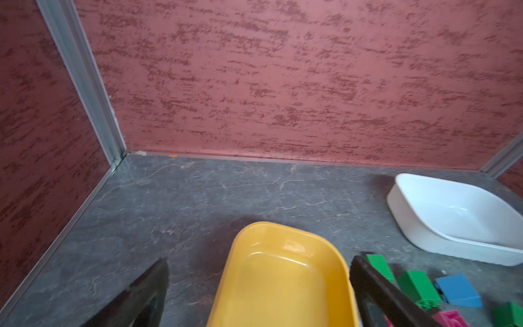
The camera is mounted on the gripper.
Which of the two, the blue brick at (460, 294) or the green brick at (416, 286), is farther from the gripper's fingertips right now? The blue brick
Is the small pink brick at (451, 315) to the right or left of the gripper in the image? Right
